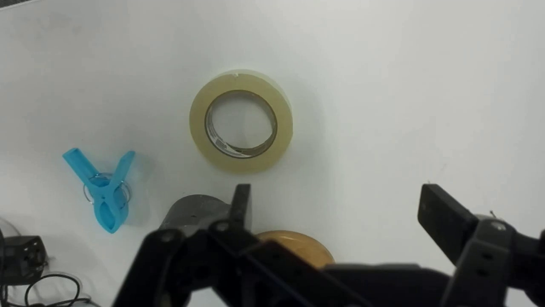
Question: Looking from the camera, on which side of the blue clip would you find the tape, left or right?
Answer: Right.

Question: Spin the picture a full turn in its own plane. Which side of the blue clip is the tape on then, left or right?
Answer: Right.

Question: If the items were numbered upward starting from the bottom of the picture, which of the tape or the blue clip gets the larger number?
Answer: The tape.

